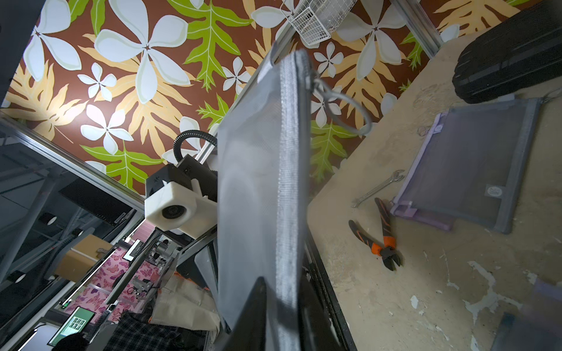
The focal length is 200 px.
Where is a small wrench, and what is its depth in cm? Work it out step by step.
Location: (395, 178)
Edges: (352, 203), (400, 174)
Span in pixels = sqrt((400 - 352)^2 + (203 - 174)^2) = 56 px
Actual span ≈ 13.8 cm
Distance = focal length * actual span / span in pixels = 200 * 13.8 / 56 = 49.3 cm
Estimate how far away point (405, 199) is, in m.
0.41
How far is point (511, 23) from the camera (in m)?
0.37
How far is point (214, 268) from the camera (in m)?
0.19
